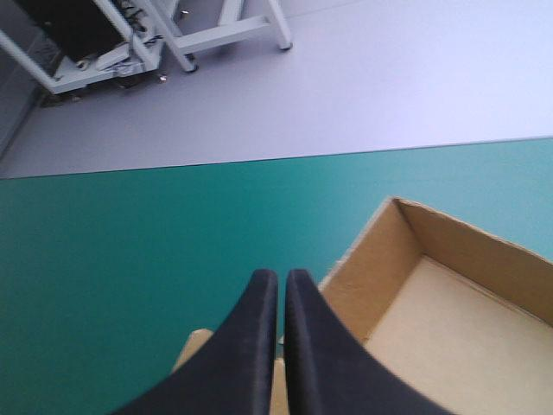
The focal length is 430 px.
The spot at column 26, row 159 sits 2264 mm from the camera.
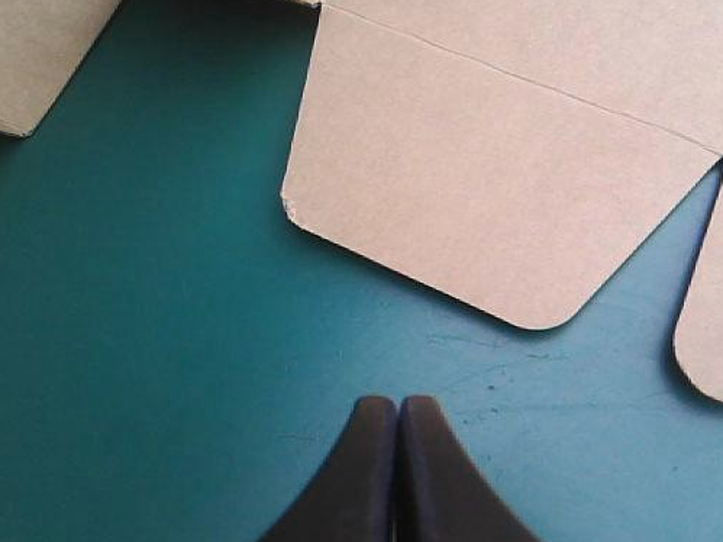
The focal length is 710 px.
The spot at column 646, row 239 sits 272 mm from the camera.
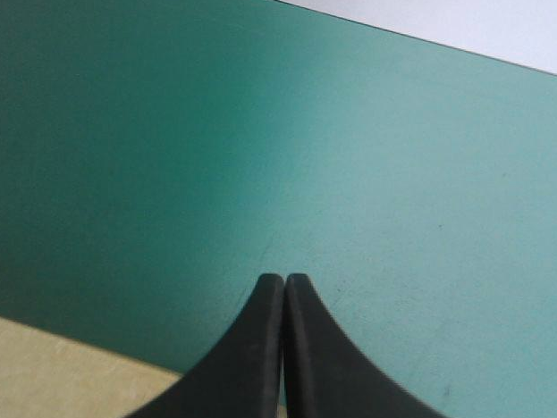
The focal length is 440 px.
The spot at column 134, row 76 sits 518 mm from the camera.
